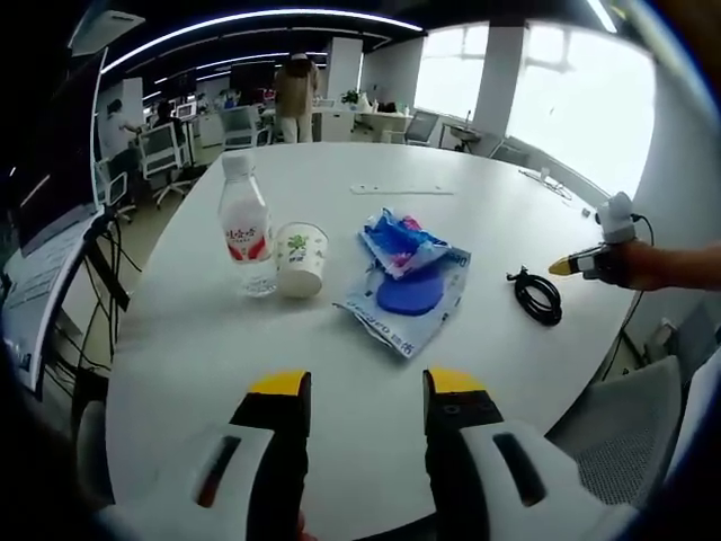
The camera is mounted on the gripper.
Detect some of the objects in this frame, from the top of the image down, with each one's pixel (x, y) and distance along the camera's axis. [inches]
green potted plant: [352, 97], 112.4 in
office chair: [241, 125], 79.2 in
office chair: [420, 129], 89.6 in
white paper cup: [238, 163], 7.0 in
clear plastic water bottle: [243, 214], 8.0 in
blue snack wrapper: [402, 248], 13.3 in
white paper cup: [301, 253], 10.5 in
blue plastic lid: [419, 292], 11.9 in
coiled black cable: [550, 315], 11.4 in
blue snack wrapper: [407, 335], 10.1 in

